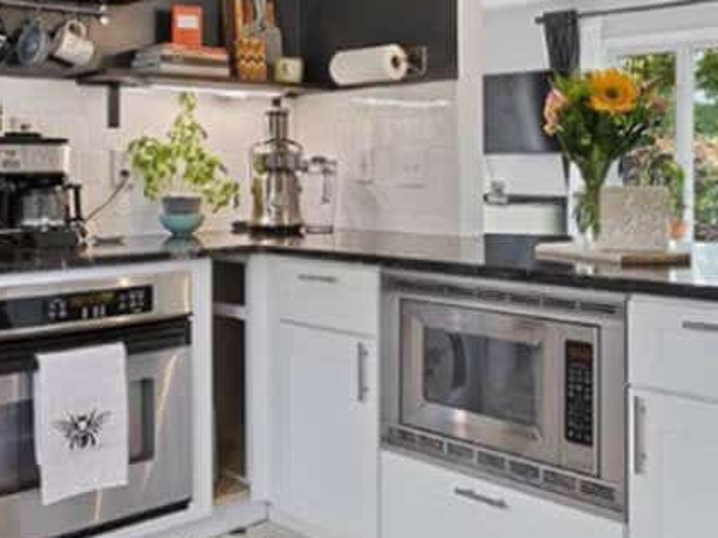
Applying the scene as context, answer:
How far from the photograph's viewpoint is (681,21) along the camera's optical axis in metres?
7.23

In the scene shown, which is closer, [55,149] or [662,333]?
[662,333]

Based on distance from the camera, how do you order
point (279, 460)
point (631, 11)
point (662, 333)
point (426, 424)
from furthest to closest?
point (631, 11) → point (279, 460) → point (426, 424) → point (662, 333)

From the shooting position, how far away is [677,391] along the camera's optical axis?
2.18 metres

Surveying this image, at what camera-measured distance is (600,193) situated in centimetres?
273

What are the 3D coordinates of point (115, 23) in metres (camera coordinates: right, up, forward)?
(-0.87, 0.89, 3.63)

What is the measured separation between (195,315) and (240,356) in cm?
60

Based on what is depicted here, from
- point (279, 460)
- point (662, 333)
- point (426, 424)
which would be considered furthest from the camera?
point (279, 460)

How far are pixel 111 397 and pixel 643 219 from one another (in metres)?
1.53

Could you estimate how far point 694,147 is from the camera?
7434 mm

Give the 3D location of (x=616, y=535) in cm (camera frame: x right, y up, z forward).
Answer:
(57, -58, 235)

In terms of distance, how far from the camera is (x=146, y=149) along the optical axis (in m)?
3.51

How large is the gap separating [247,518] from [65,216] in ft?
3.69

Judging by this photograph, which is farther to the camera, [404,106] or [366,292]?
[404,106]

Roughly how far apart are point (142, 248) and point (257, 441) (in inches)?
28.8

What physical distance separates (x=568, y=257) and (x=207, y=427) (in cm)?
125

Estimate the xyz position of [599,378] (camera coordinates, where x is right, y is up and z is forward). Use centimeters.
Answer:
(54, -24, 234)

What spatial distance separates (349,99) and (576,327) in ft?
5.96

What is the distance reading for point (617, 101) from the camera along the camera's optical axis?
2.65 meters

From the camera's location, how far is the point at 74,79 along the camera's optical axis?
3.52 meters

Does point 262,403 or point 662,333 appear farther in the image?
point 262,403

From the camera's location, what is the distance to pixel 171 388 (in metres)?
3.12

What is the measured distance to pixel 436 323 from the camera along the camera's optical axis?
2.75 meters
